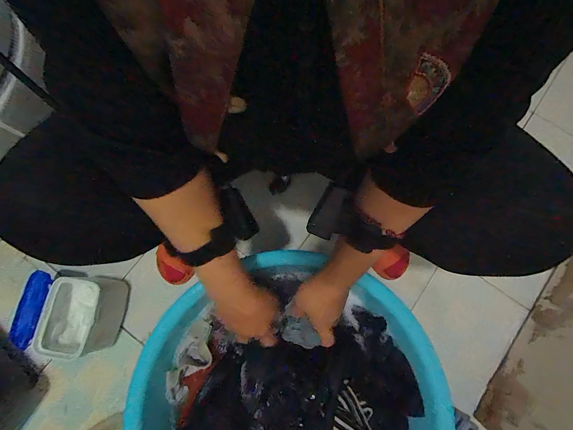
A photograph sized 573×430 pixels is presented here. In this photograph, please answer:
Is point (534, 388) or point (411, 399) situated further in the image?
point (534, 388)

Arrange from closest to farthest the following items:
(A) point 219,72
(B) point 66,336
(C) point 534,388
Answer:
(A) point 219,72
(C) point 534,388
(B) point 66,336

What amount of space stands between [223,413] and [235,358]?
7.5 cm

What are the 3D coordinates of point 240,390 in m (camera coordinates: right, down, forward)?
(-0.071, 0.269, 0.436)

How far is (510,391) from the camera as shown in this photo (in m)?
0.586

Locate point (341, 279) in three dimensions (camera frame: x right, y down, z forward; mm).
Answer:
(73, 85, 375)

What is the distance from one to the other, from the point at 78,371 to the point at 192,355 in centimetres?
38.2

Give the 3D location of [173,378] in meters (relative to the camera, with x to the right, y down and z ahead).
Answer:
(-0.177, 0.255, 0.445)

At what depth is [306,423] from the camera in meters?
0.411

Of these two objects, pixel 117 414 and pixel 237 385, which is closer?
pixel 237 385

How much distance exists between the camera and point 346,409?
424 millimetres

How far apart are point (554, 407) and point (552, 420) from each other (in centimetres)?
2.2

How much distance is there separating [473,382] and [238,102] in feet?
2.537

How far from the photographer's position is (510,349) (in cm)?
64.0

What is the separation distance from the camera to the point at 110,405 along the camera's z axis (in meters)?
0.638

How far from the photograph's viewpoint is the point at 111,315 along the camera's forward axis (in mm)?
621

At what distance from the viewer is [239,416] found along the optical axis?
1.388 ft

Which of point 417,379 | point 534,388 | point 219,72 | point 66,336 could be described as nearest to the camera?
point 219,72

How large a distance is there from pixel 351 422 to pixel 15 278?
2.787 ft

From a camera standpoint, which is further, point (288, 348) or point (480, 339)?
point (480, 339)

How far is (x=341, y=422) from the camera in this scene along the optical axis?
0.415 meters

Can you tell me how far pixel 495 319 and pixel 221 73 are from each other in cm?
78.6

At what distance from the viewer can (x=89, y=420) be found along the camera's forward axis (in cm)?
62.3
